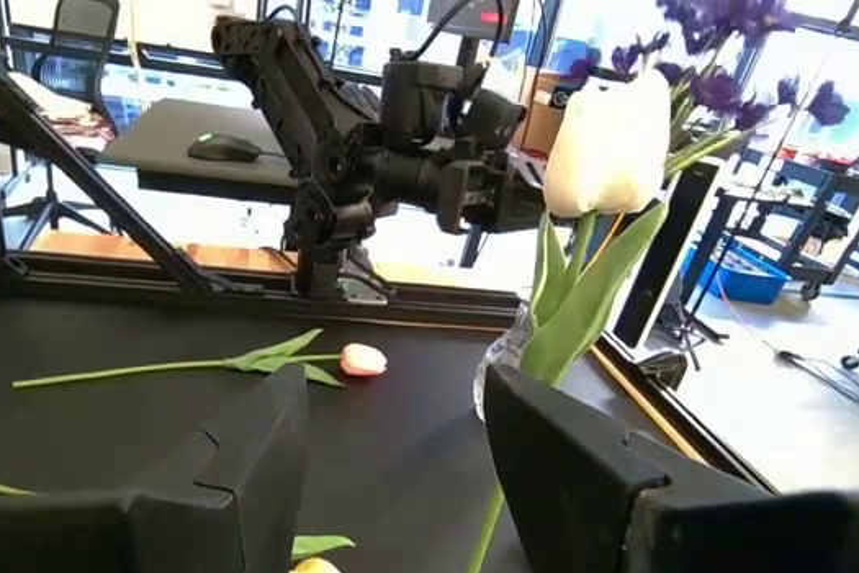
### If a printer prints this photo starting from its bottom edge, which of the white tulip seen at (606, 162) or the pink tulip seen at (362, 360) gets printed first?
The pink tulip.

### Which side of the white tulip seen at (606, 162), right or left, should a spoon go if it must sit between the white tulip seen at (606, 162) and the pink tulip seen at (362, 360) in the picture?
Left.

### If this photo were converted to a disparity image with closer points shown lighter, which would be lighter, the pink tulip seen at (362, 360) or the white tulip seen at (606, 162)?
The white tulip.

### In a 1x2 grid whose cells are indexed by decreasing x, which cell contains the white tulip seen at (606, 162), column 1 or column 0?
Column 0.

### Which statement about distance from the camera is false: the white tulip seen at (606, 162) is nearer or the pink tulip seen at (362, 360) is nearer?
The pink tulip is nearer.

